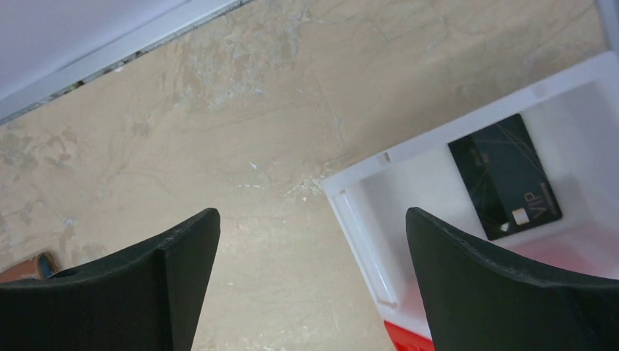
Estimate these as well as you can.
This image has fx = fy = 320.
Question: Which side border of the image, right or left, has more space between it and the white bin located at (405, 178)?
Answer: Left.

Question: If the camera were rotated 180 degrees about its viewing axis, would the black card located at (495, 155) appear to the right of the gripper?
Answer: No.

